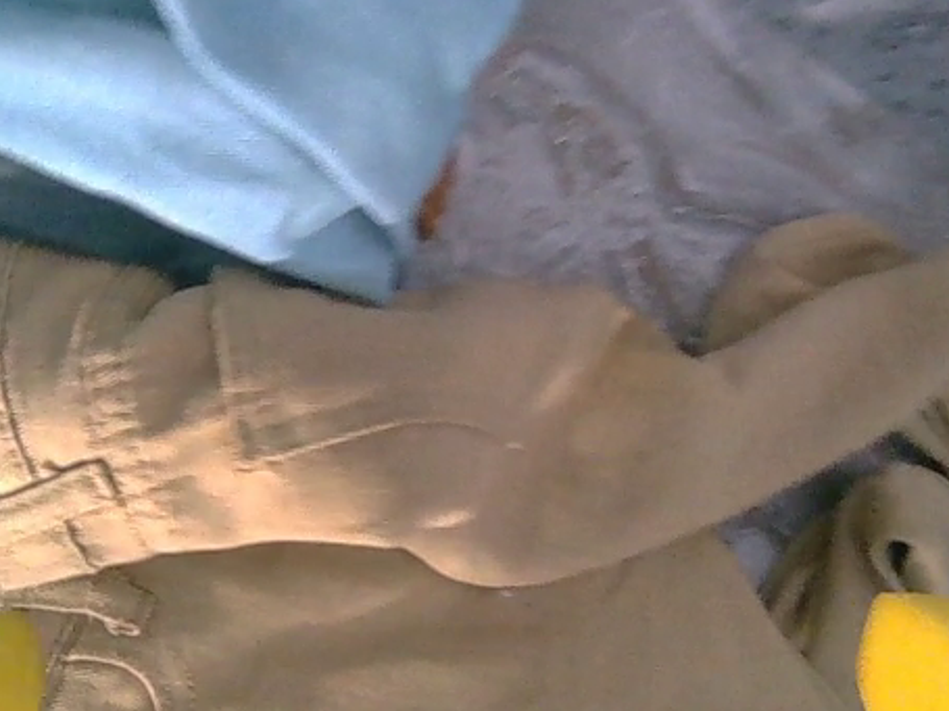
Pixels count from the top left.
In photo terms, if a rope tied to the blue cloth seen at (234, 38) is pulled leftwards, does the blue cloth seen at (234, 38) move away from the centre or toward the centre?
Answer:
Away from the centre.
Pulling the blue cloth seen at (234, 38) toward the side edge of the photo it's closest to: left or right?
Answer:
Left.
